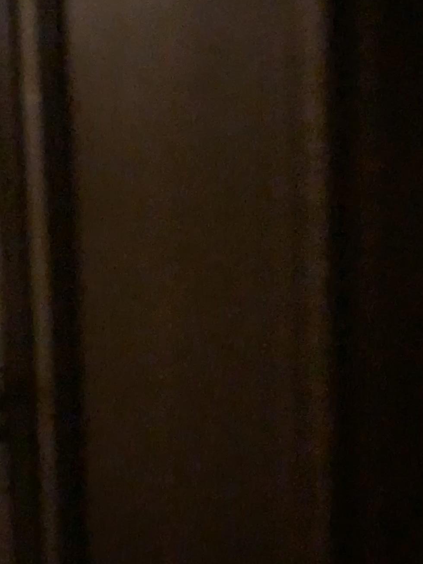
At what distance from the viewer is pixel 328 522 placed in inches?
23.7

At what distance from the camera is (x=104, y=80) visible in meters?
0.76

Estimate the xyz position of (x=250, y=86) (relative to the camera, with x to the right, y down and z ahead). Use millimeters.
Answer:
(35, -176, 613)

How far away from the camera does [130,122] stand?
736 mm

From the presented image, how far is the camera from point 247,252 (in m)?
0.65

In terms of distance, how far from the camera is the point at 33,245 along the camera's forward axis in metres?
0.88

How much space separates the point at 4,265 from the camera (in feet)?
3.32

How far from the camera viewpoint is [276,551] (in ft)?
2.17

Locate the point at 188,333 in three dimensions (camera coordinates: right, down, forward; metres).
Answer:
(-0.02, 0.05, 0.70)

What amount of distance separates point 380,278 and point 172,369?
0.94 feet

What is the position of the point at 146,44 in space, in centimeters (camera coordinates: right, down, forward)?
(-7, -25, 70)

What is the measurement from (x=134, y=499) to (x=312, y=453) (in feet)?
1.00

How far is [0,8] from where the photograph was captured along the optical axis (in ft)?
3.05

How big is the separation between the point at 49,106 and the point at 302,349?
470 millimetres

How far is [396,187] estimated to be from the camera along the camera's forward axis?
20.2 inches

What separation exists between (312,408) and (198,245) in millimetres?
187
